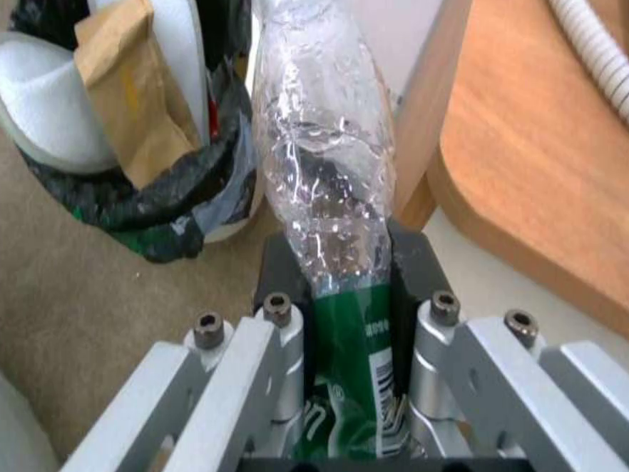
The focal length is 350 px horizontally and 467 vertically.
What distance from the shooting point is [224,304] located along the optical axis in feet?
1.875

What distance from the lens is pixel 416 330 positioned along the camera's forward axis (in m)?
0.096

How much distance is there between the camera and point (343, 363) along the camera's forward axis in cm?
10.1

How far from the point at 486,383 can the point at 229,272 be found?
1.816 ft

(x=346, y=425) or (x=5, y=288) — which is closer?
(x=346, y=425)

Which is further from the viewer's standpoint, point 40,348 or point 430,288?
point 40,348

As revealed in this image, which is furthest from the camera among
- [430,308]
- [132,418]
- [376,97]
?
[376,97]

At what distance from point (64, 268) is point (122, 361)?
15.4cm

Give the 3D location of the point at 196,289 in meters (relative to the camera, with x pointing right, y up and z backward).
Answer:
(-0.196, -0.066, -0.572)

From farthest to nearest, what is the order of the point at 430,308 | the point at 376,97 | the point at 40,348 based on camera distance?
the point at 40,348 → the point at 376,97 → the point at 430,308

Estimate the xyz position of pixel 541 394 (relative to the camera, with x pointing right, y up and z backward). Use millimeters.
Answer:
(40, -21, -61)

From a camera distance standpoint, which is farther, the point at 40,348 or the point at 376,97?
the point at 40,348

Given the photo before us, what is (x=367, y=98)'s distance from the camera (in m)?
0.111

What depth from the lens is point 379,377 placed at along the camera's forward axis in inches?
3.97

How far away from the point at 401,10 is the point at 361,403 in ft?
1.557

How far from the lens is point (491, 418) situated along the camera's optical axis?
0.070m

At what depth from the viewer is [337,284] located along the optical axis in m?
0.099

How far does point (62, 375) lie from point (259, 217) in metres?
0.353

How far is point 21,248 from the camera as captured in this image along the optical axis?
54.0 centimetres

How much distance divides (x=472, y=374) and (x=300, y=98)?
0.075 metres

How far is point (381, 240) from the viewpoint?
10.5 cm

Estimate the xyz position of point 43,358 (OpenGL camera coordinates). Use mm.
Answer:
(-391, -132, -490)

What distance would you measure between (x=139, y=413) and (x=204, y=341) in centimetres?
2.2
